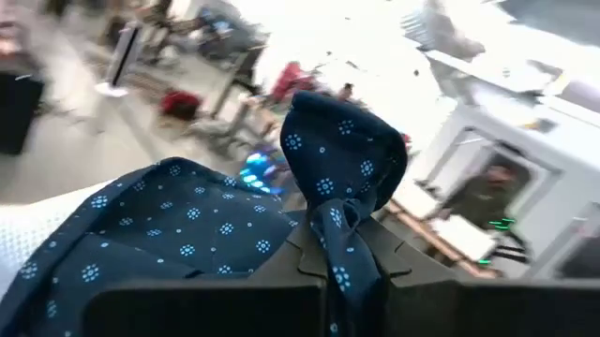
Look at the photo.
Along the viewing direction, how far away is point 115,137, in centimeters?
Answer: 266.7 centimeters from the camera.
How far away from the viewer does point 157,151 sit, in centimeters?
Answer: The camera is 284.7 centimeters from point 157,151.
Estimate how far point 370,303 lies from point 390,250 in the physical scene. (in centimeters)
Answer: Best guess: 1.3 centimeters.
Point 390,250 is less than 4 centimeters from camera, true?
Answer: no
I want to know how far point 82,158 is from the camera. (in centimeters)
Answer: Close to 219.0 centimeters.
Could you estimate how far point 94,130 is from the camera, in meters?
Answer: Approximately 2.566 meters.
